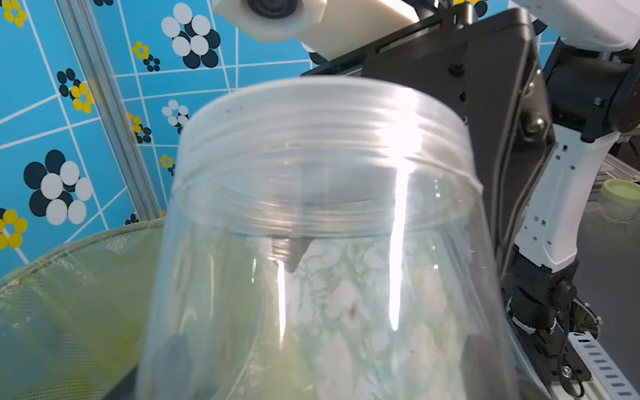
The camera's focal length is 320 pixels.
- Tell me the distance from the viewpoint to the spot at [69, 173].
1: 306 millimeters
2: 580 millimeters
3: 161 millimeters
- 2
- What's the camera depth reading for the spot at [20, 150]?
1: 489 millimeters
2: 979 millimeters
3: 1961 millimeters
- 1
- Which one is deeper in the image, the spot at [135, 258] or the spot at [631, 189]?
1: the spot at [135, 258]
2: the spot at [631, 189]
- 2
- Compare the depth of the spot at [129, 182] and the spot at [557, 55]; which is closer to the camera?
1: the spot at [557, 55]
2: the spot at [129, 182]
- 1
